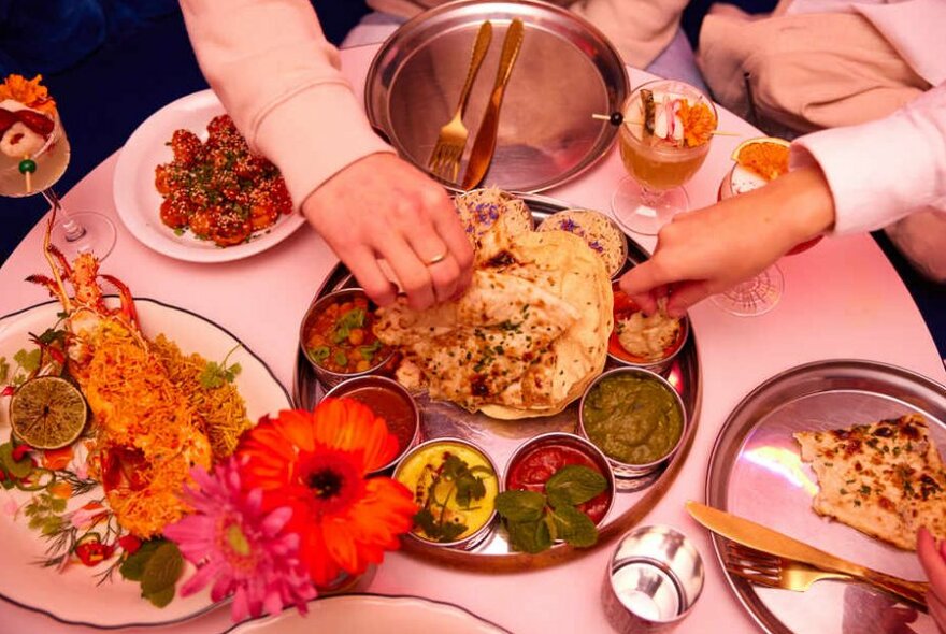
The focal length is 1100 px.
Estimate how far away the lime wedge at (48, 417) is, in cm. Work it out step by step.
Opposite edges: (8, 413), (88, 413)
Physical span across the line of sight ≈ 7.2 cm
Apparent span = 88 - 8 = 80 px
Depth = focal length * physical span / apparent span = 1100 * 7.2 / 80 = 99.0 cm
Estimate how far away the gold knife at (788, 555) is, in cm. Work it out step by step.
Opposite edges: (686, 509), (926, 596)
Physical span across the line of sight ≈ 20.6 cm
Apparent span = sqrt((926 - 686)^2 + (596 - 509)^2) = 255 px
Depth = focal length * physical span / apparent span = 1100 * 20.6 / 255 = 88.9 cm
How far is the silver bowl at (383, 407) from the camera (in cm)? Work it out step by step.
Opposite edges: (335, 386), (393, 469)
Physical span across the line of sight ≈ 9.0 cm
Apparent span = sqrt((393 - 335)^2 + (469 - 386)^2) = 101 px
Depth = focal length * physical span / apparent span = 1100 * 9.0 / 101 = 98.0 cm
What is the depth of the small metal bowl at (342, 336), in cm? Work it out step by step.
Opposite edges: (330, 293), (366, 375)
Physical span across the line of sight ≈ 8.2 cm
Apparent span = sqrt((366 - 330)^2 + (375 - 293)^2) = 90 px
Depth = focal length * physical span / apparent span = 1100 * 8.2 / 90 = 100.2 cm
